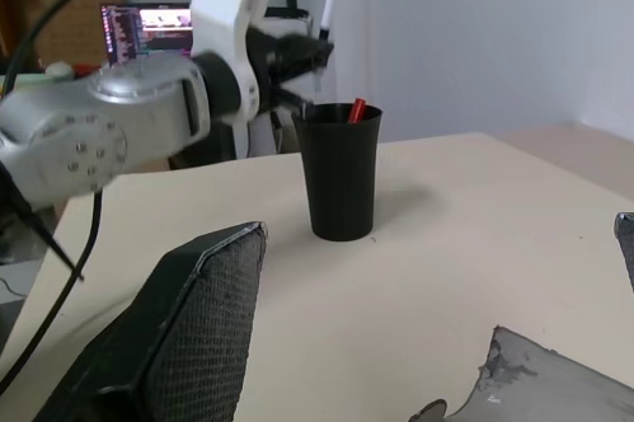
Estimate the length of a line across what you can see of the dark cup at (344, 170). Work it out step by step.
Physical span ~ 6.3 cm
Edge pixels: (304, 170), (375, 170)
Span in pixels = 375 - 304 = 71 px
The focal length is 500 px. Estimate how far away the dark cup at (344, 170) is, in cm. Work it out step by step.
Depth = focal length * physical span / span in pixels = 500 * 6.3 / 71 = 44.4 cm
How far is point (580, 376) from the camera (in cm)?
25.6
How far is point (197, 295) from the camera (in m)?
0.069
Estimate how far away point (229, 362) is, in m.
0.079
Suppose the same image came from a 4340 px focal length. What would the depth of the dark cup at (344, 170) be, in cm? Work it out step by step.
Depth = focal length * physical span / span in pixels = 4340 * 6.3 / 71 = 385.1 cm
